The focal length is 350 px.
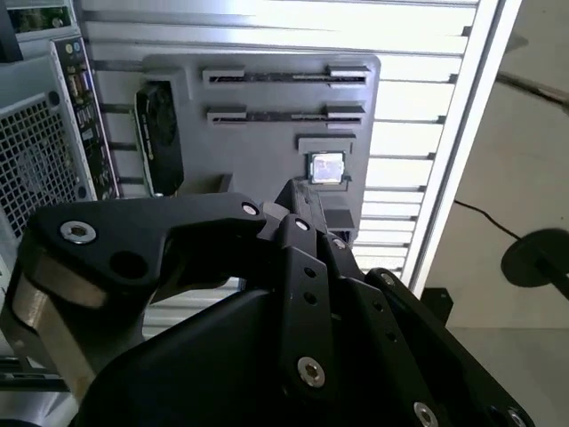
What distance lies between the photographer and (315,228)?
0.125m

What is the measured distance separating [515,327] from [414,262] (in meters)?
1.664

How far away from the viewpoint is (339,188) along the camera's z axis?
14.67 inches

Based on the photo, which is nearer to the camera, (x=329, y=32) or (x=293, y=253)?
(x=293, y=253)

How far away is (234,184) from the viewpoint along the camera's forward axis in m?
0.378

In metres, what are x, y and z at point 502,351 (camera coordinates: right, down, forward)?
(1.035, 0.656, 1.643)

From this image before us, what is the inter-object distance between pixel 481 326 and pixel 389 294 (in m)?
1.908

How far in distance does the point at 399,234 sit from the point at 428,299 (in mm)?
1266

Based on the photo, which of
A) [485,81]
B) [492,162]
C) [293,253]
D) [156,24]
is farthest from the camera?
[492,162]

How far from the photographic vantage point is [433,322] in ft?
0.333

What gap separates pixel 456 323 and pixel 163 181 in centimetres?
175.5

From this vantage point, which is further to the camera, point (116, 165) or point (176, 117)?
point (116, 165)

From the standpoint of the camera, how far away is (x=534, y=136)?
119.5cm

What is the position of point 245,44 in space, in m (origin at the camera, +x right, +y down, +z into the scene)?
(-0.034, -0.150, 0.311)

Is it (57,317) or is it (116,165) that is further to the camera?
(116,165)

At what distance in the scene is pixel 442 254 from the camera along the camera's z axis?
145.4cm

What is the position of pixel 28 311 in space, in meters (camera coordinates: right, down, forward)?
(-0.050, 0.019, 0.068)

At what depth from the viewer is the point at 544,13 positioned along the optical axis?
1.006m

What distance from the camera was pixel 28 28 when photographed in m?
0.233

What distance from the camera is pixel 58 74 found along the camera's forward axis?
266mm

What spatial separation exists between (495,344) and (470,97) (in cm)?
173.7

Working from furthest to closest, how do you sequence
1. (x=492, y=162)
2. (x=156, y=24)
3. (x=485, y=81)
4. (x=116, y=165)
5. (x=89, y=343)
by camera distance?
(x=492, y=162), (x=116, y=165), (x=485, y=81), (x=156, y=24), (x=89, y=343)

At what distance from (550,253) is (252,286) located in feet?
5.785
